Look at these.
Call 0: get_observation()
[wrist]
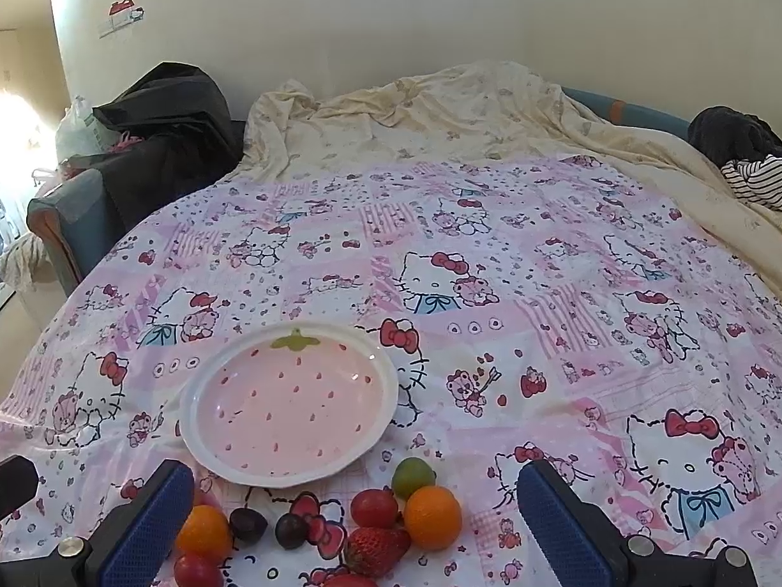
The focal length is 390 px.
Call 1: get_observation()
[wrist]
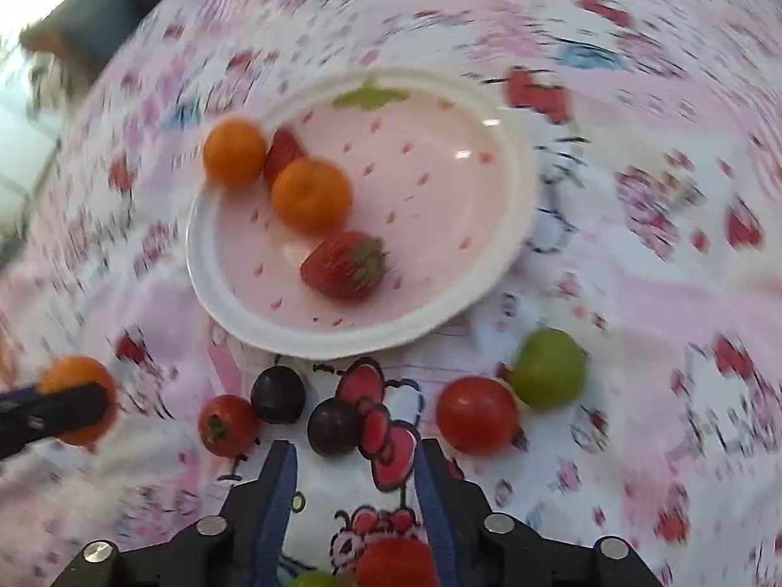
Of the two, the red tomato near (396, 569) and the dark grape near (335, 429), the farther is the dark grape.
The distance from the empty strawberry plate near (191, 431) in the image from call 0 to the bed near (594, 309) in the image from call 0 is 43.1 centimeters.
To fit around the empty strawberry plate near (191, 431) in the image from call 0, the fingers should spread 19.9 centimeters.
